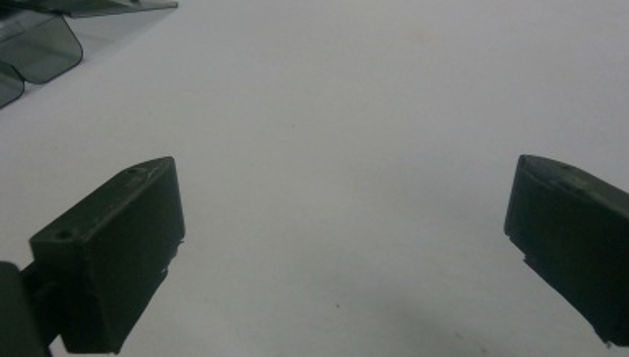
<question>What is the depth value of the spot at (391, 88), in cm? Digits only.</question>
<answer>24</answer>
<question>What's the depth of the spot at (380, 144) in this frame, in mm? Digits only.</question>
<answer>203</answer>
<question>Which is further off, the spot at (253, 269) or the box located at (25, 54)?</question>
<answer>box located at (25, 54)</answer>
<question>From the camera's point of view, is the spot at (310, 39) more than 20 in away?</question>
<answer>No</answer>
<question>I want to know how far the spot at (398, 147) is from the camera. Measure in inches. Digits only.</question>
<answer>8</answer>
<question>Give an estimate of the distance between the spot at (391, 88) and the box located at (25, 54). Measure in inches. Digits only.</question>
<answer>16</answer>
